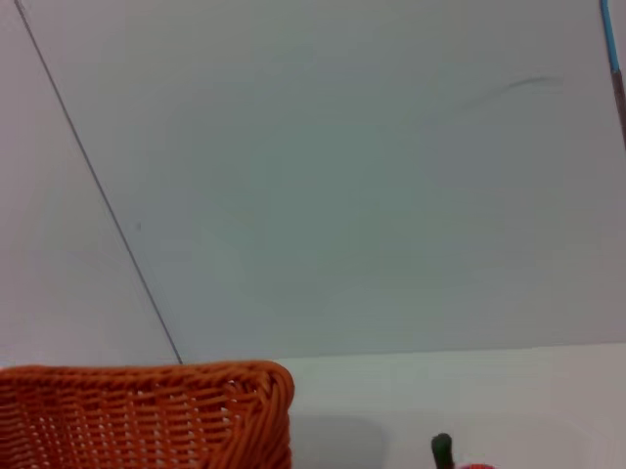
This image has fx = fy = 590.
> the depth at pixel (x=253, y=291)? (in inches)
23.9 inches
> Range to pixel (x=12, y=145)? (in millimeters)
619 millimeters
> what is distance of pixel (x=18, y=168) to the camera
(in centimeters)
63.2 centimeters
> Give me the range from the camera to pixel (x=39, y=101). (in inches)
23.0 inches
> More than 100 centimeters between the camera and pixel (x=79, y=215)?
no
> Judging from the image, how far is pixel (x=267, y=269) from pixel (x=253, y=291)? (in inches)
1.4 inches
